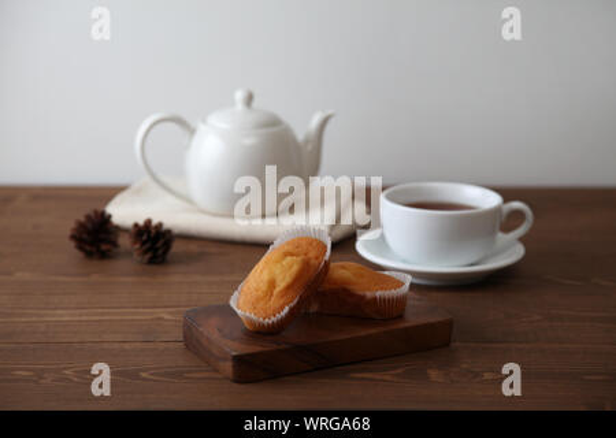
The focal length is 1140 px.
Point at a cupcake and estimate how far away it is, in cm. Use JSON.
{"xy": [284, 279], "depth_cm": 82.7}
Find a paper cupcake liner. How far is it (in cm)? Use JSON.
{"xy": [301, 299], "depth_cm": 83.0}
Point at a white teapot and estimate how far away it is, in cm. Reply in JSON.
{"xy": [236, 151], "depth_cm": 109.4}
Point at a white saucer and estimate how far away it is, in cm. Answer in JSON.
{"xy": [434, 273], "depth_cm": 94.8}
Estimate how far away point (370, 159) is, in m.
1.351
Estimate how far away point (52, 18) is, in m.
1.290
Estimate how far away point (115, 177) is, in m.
1.362
